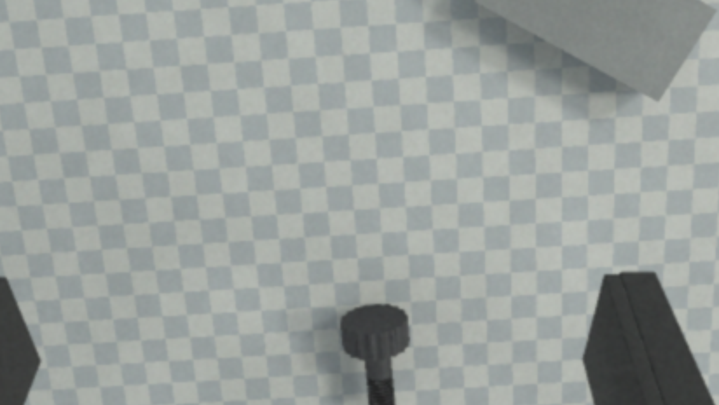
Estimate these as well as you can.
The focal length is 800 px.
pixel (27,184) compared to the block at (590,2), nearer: the block at (590,2)
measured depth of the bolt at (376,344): 10.8 inches
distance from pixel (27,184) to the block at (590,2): 7.9 inches
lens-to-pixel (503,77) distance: 10.6 inches
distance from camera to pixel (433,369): 11.9 inches
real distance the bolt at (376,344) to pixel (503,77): 3.9 inches
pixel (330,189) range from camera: 11.1 inches
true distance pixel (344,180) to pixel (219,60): 2.3 inches
